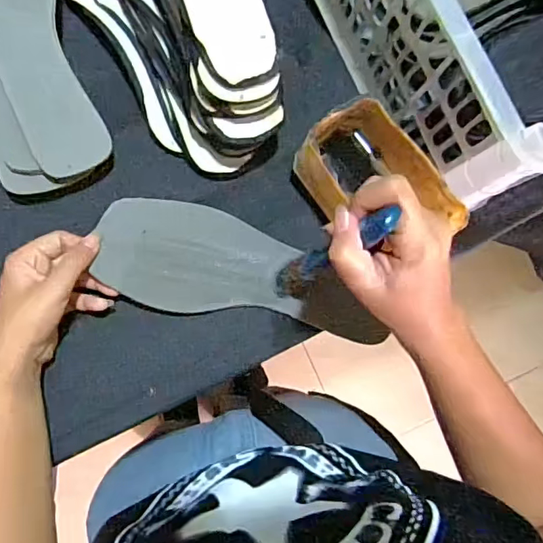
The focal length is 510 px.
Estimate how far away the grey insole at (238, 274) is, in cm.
40.8
